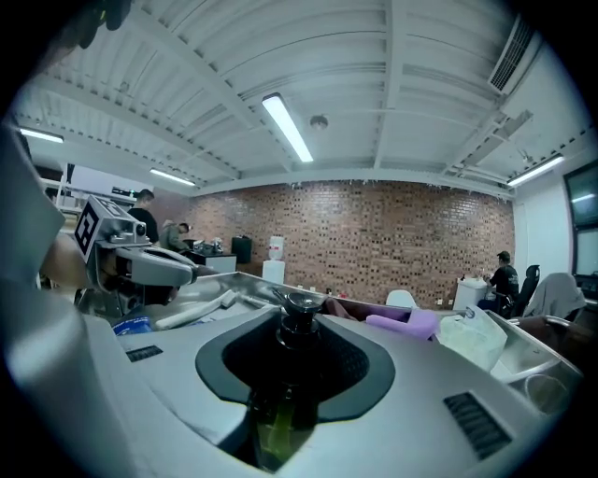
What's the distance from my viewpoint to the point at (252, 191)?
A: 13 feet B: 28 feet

A: 13 feet

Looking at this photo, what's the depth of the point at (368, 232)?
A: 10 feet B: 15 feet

A: 10 feet

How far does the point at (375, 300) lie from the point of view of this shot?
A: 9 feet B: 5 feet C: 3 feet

A: 9 feet

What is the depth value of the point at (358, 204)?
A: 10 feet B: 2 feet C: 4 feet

A: 10 feet

